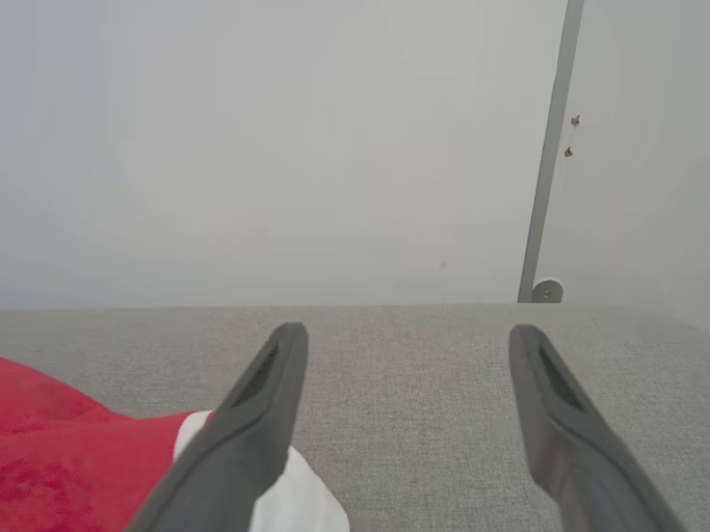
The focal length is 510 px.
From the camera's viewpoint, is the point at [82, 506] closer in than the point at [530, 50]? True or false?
true

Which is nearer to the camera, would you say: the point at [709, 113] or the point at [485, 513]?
the point at [485, 513]

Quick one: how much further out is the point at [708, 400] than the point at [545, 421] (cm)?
25.5 centimetres

